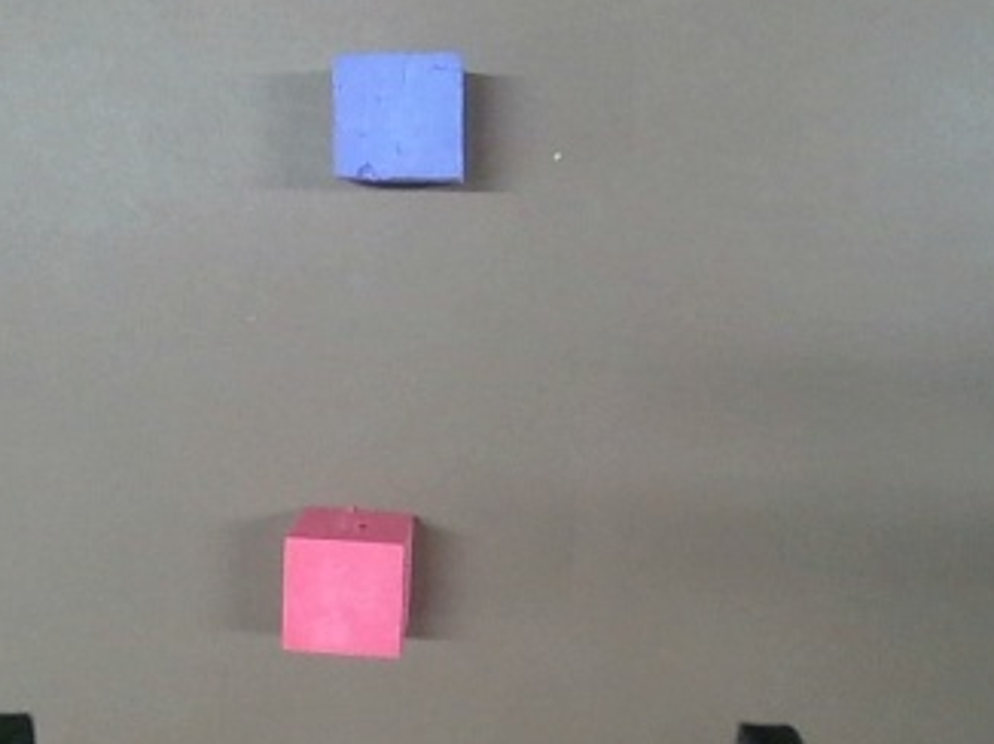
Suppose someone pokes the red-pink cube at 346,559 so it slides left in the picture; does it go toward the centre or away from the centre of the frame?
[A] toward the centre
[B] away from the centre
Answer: B
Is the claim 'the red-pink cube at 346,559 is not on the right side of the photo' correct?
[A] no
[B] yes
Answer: B
